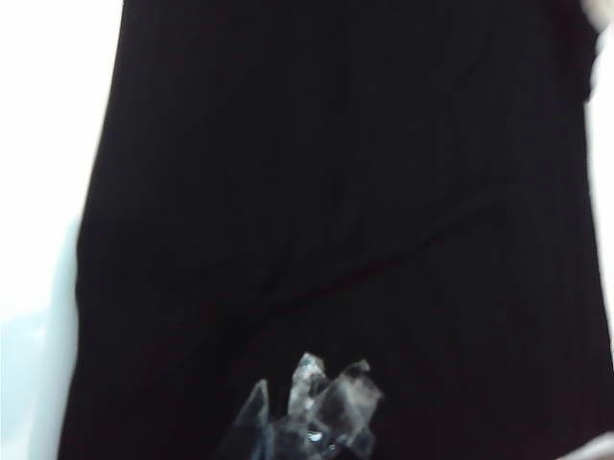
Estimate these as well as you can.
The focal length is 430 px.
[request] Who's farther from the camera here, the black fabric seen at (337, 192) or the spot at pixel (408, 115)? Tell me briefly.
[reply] Probably the spot at pixel (408, 115).
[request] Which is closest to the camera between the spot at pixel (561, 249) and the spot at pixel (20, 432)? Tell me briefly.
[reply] The spot at pixel (20, 432) is nearer.
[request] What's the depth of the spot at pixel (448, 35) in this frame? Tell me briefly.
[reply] 29.2 cm.
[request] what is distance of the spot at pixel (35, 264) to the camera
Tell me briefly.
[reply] I'd say 13.3 cm.
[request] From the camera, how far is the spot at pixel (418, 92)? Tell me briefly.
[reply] Roughly 26.8 cm.
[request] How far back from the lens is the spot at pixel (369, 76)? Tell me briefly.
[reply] Depth: 24.5 cm.
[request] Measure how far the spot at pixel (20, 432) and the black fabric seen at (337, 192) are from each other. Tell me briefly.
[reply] About 15.7 cm apart.
